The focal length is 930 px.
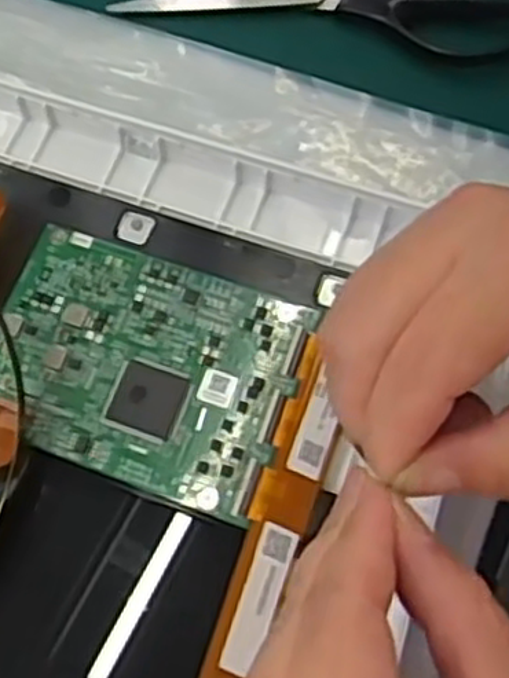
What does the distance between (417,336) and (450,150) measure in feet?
0.492

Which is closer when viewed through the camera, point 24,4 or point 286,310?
point 286,310

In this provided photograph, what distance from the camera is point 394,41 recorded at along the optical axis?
14.10 inches

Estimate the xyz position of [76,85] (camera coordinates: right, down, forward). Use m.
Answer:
(-0.067, -0.095, 0.338)

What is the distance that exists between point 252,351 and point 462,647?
0.122 m

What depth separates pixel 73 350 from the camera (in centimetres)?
28.6

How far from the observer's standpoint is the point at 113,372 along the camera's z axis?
284mm

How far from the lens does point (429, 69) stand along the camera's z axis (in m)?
0.354

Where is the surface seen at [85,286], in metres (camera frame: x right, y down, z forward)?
(-0.054, -0.017, 0.294)

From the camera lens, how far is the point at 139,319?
0.291 m

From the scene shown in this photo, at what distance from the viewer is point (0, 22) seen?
34.9 cm

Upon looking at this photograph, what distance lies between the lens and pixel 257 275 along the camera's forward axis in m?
0.302

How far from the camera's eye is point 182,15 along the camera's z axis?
36.5 centimetres

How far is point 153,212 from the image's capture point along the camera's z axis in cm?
31.1

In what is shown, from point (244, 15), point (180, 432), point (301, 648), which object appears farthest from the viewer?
point (244, 15)

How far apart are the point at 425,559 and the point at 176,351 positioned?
0.116 metres

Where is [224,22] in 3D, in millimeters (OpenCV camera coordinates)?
(-12, -127, 365)

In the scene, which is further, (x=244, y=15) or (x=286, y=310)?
(x=244, y=15)

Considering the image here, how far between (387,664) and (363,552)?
2.3cm

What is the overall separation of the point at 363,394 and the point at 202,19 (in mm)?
218

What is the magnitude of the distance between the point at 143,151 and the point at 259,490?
126mm

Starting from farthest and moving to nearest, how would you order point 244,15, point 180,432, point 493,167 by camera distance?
point 244,15, point 493,167, point 180,432

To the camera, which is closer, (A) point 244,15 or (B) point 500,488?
(B) point 500,488
